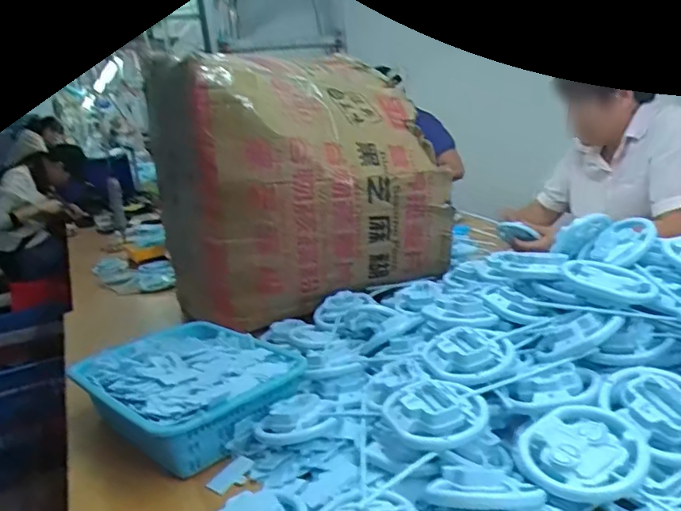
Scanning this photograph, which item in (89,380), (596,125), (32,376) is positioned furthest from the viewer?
(32,376)

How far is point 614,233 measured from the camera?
814mm

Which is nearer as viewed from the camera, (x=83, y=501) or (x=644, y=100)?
(x=83, y=501)

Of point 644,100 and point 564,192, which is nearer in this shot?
point 644,100

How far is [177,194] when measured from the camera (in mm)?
1200

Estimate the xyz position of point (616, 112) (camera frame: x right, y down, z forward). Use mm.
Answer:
(747, -387, 1508)

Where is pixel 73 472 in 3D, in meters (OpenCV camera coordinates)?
(-0.345, 0.280, 0.719)

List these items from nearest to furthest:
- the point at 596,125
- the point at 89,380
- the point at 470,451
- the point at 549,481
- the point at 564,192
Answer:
the point at 549,481, the point at 470,451, the point at 89,380, the point at 596,125, the point at 564,192

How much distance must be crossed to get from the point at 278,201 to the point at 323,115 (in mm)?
204

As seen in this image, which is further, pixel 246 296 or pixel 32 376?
pixel 32 376

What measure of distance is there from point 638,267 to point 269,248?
2.108 feet

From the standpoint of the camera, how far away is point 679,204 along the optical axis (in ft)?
4.346

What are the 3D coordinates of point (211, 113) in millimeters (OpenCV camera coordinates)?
(-242, -265, 1044)

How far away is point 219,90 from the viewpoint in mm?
1045

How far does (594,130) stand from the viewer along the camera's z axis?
1.524 meters

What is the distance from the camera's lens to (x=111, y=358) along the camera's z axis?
2.744 ft

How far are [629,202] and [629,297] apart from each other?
3.108ft

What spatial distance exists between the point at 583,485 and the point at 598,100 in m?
1.291

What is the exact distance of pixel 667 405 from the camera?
52.9 cm

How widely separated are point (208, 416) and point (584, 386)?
0.419 meters

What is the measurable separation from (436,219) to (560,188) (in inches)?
34.12

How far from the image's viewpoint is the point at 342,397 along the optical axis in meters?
0.742

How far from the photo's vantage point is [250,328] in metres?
1.061
